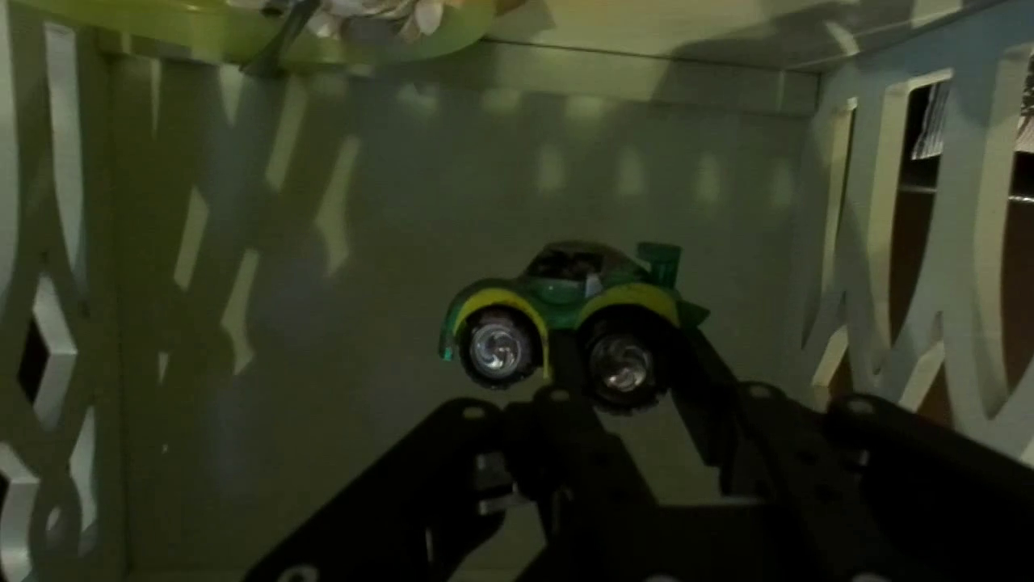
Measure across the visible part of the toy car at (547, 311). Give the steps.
Physical span ~ 6.6 cm
Endpoints: (456, 296), (673, 332)
Apparent span = sqrt((673 - 456)**2 + (332 - 296)**2) = 220 px
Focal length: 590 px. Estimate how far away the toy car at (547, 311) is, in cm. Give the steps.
Distance from the camera = focal length * physical span / apparent span = 590 * 6.6 / 220 = 17.7 cm
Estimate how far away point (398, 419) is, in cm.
33.5
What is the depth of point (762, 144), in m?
0.332
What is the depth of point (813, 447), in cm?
10.0
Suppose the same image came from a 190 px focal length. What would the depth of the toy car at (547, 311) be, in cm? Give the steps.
Distance from the camera = focal length * physical span / apparent span = 190 * 6.6 / 220 = 5.7 cm
